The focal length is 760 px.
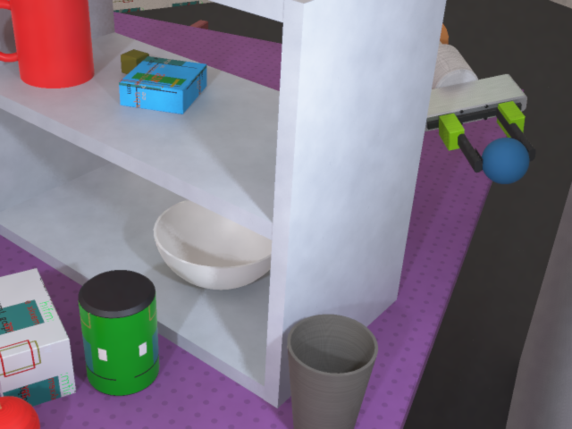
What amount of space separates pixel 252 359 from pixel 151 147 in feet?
0.801

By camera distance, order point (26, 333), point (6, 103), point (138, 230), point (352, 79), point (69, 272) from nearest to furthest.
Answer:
point (352, 79)
point (26, 333)
point (6, 103)
point (69, 272)
point (138, 230)

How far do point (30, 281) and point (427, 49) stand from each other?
47.3 centimetres

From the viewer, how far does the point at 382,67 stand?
67.6cm

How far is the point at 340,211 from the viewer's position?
0.715 metres

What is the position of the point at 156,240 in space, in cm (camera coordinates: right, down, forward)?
(-14.8, 3.0, 86.5)

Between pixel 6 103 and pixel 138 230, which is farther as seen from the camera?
pixel 138 230

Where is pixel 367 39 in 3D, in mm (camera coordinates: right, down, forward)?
(69, -147, 637)

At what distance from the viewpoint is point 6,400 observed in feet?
2.232

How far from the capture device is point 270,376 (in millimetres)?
750

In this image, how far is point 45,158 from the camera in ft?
3.406

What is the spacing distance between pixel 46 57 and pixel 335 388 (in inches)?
19.62

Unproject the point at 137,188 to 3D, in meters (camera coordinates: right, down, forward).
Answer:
(-0.213, -0.038, 1.082)

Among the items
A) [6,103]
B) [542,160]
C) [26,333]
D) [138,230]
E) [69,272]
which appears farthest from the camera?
[542,160]

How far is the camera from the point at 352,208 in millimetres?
733

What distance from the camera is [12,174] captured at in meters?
1.004

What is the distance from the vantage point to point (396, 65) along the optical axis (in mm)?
696

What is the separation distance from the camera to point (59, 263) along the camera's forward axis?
0.928m

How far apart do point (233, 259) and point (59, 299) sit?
8.36 inches

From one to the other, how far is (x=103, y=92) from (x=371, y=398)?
0.457 m

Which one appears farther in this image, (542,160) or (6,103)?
(542,160)

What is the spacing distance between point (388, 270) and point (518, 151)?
0.212 meters

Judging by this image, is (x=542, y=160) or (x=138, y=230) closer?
(x=138, y=230)
